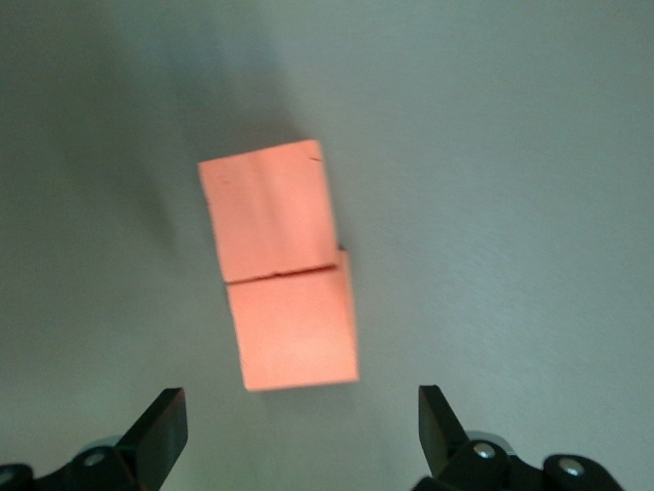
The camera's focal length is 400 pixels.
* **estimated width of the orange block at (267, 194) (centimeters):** 5.8
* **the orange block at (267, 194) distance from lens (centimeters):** 19.2
